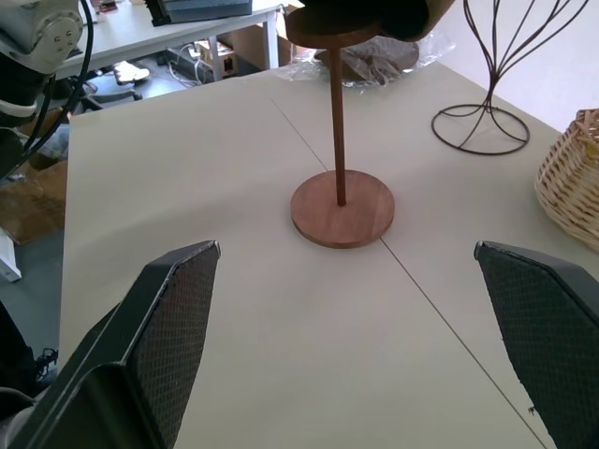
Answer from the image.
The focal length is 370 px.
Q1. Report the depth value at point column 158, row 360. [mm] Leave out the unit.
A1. 65

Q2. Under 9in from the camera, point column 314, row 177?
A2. No

